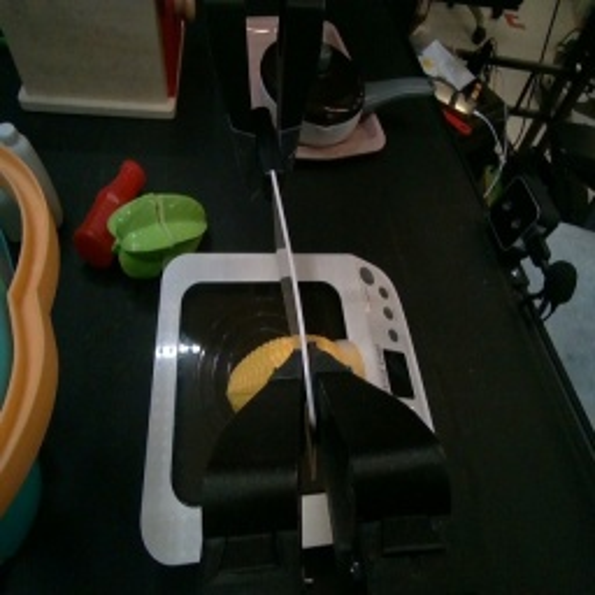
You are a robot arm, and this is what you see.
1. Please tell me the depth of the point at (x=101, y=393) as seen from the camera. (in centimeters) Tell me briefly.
Measured from the camera, the point at (x=101, y=393) is 20.9 cm away.
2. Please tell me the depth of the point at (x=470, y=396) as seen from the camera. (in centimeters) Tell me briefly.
Measured from the camera, the point at (x=470, y=396) is 24.4 cm away.
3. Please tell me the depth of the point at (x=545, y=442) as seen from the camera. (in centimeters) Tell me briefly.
Measured from the camera, the point at (x=545, y=442) is 23.6 cm away.
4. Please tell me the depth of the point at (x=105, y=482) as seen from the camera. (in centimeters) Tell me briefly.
Measured from the camera, the point at (x=105, y=482) is 18.9 cm away.
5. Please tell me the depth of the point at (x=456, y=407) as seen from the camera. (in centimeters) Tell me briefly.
Measured from the camera, the point at (x=456, y=407) is 23.8 cm away.
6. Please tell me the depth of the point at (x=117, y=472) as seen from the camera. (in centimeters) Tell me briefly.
Measured from the camera, the point at (x=117, y=472) is 19.2 cm away.
